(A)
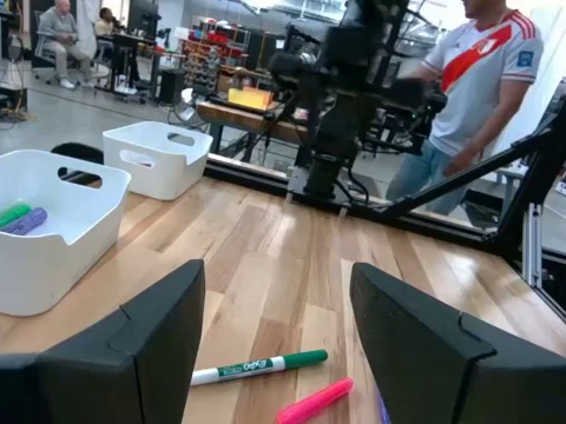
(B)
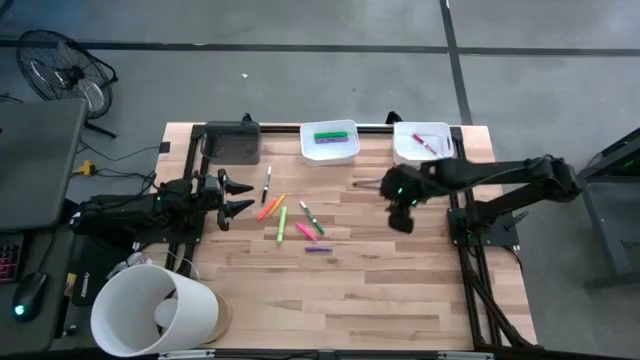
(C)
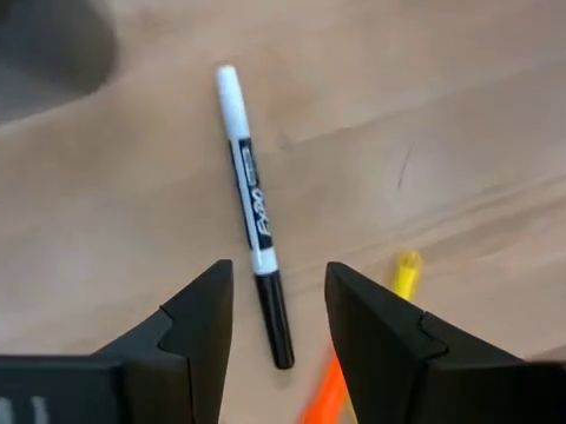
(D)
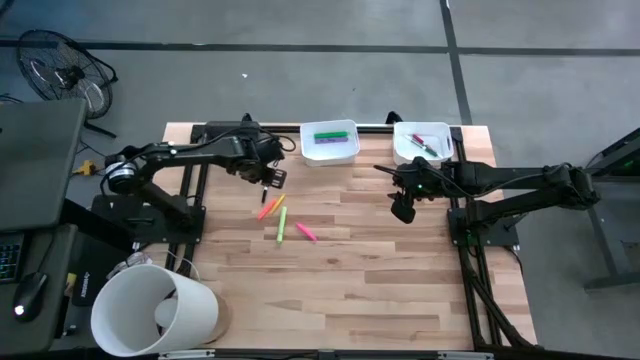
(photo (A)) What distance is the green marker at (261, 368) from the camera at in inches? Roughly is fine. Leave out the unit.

12

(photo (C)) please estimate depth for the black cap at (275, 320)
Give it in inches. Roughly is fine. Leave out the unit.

7

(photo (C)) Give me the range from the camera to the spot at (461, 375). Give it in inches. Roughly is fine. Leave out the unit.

2

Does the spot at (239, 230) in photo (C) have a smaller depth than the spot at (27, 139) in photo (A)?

Yep

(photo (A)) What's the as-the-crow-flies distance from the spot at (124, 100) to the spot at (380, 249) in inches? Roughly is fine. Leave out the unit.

191

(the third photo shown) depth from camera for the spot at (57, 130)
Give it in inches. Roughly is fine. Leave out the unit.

6

